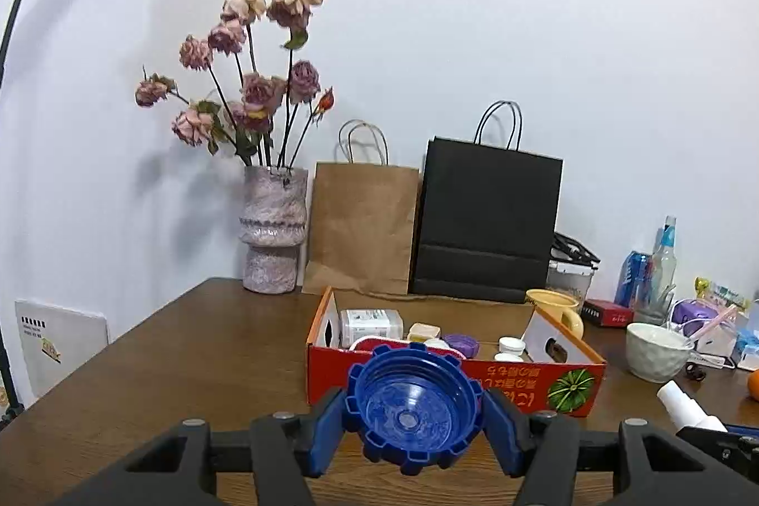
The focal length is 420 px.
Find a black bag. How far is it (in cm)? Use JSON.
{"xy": [488, 209], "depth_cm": 74.8}
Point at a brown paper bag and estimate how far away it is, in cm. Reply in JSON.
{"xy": [361, 204], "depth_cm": 78.2}
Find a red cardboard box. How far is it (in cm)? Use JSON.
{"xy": [562, 379], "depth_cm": 43.2}
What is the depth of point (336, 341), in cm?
56.3
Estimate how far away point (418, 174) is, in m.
0.777
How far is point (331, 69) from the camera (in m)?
0.757
